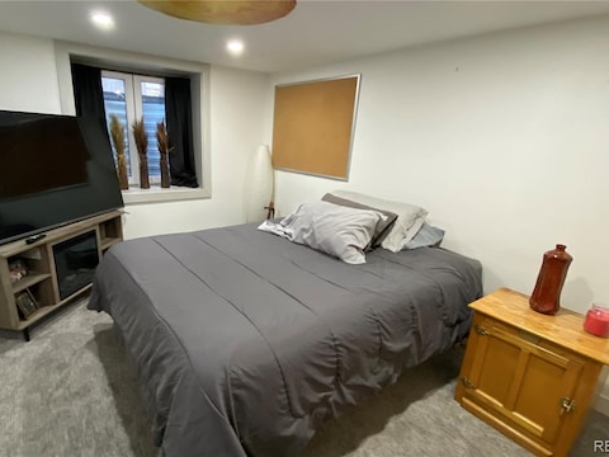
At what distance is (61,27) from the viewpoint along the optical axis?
2133 millimetres

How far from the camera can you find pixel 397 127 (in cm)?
275

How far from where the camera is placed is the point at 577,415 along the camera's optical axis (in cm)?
158

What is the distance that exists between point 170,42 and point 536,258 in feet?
9.71

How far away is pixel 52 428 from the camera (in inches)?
57.3

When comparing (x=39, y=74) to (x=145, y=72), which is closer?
(x=39, y=74)

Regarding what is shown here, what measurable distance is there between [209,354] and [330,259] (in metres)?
1.12

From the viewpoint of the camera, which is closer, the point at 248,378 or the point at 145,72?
the point at 248,378

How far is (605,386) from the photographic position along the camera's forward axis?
2047 millimetres

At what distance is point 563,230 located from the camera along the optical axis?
204 cm

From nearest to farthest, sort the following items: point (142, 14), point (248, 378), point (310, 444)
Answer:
point (248, 378)
point (310, 444)
point (142, 14)

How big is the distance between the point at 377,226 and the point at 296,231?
1.86 ft

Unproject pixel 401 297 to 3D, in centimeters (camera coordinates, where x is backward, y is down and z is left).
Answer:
(-174, 35, -48)

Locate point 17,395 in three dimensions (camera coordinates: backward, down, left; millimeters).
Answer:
(-1607, 889, 1531)

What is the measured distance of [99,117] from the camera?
2.95 meters

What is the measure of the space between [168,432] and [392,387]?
135 centimetres

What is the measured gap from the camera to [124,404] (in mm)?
1647

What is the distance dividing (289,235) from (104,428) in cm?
158

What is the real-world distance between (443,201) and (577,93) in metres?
0.93

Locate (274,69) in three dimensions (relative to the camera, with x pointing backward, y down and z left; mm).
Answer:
(-3444, -1662, 328)

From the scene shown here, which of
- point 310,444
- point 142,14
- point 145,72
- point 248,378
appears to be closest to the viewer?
point 248,378

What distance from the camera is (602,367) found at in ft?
4.95
